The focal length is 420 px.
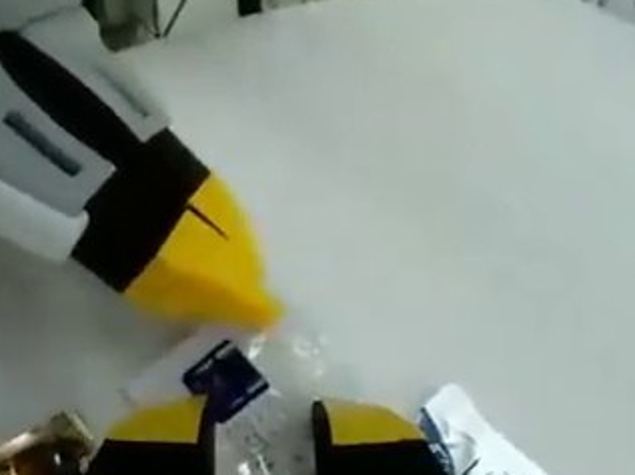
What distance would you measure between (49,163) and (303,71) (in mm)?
242

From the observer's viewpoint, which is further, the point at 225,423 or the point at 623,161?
the point at 623,161

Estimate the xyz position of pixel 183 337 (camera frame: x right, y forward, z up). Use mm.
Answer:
(-48, 147, -37)

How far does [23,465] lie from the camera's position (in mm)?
102

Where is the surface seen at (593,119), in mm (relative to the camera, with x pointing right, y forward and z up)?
(227, 283, 90)

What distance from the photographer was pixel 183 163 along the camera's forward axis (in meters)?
0.132

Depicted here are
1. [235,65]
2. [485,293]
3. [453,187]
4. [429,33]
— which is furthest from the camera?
[429,33]

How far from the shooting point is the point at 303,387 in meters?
0.136

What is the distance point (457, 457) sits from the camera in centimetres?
11.8

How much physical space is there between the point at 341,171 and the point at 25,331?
168 mm

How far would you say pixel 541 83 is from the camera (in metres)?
0.320

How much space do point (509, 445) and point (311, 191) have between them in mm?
143

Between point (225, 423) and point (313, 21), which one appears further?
point (313, 21)

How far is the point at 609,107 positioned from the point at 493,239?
246 mm

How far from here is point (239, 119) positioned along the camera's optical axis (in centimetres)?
25.0

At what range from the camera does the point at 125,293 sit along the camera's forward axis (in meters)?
0.105

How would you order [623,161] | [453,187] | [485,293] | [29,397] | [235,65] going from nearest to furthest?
1. [29,397]
2. [485,293]
3. [453,187]
4. [623,161]
5. [235,65]

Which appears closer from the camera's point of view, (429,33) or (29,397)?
(29,397)

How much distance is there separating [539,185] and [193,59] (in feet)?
0.905

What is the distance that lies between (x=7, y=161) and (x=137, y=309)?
0.282 ft

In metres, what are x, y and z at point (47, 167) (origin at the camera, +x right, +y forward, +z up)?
(-0.067, 0.089, 0.017)

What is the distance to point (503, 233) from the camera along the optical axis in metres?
0.190

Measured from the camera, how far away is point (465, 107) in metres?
0.273
